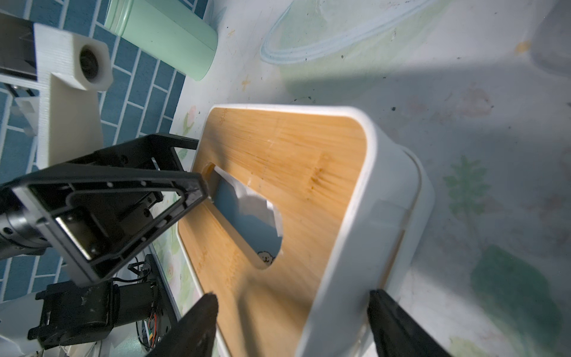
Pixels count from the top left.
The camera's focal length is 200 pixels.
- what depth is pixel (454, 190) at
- Somewhere near 13.2 centimetres.
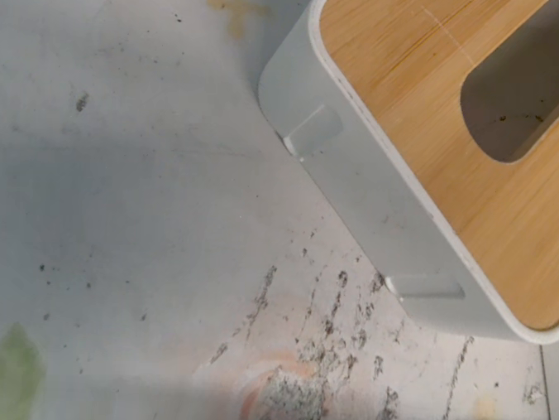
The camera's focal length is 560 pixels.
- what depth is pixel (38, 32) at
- Somewhere near 18.3 centimetres.
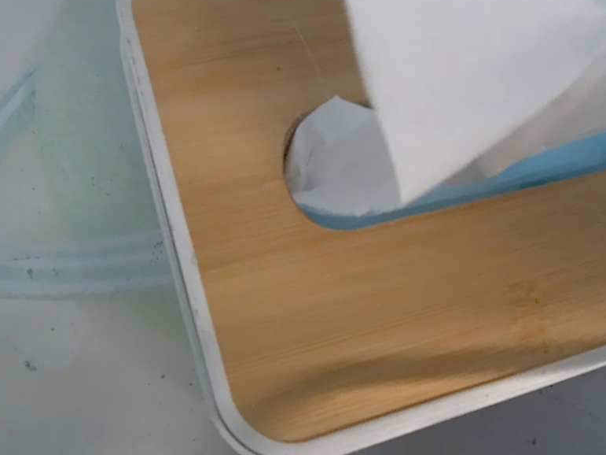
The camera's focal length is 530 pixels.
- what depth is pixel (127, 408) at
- Somewhere near 17.4 centimetres.
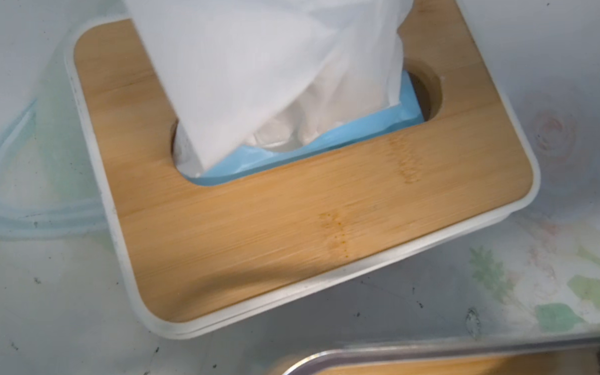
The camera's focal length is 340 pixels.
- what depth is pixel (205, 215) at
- Somewhere near 11.8 centimetres.
